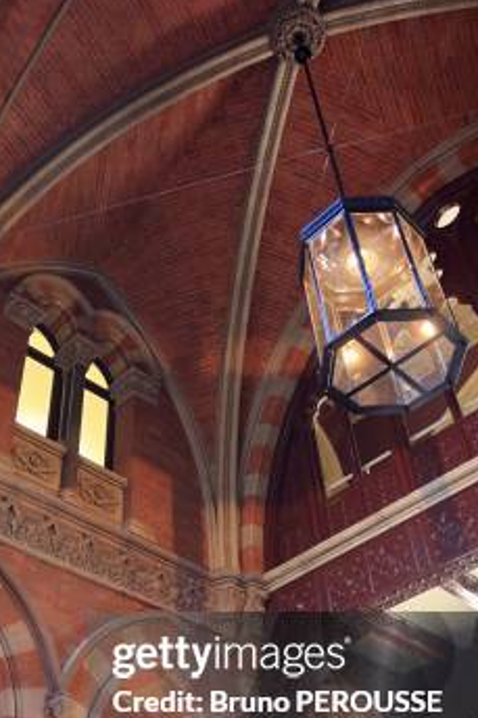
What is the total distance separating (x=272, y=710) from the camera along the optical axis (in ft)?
23.7

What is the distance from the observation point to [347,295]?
5.11 metres

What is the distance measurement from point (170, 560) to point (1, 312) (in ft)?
9.77

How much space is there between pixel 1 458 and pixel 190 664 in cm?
263

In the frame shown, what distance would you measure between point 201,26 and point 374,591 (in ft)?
17.5

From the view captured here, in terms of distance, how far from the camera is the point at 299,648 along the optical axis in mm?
7424

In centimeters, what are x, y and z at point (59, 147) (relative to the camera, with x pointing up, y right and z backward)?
(191, -164, -752)

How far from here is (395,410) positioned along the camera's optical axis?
5004mm

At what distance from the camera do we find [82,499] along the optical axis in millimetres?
7369

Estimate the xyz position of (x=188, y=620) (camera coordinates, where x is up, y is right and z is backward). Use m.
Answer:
(-2.53, -0.48, -7.49)

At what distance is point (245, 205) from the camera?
9.01 m

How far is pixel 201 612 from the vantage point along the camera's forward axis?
7688mm

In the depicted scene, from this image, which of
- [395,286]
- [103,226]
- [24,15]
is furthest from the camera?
[103,226]

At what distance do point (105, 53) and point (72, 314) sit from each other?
2.63m

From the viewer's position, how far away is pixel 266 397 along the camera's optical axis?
30.8 ft

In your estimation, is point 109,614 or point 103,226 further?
point 103,226

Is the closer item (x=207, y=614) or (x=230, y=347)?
(x=207, y=614)

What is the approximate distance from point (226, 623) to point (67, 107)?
5043mm

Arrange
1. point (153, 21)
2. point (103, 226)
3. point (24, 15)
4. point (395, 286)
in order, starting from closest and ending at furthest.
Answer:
point (395, 286) < point (24, 15) < point (153, 21) < point (103, 226)

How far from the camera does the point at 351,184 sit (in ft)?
30.0

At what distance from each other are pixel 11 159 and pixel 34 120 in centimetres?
39

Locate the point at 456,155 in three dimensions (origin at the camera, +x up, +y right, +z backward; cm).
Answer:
(208, 225, -889)

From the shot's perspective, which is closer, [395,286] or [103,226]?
[395,286]
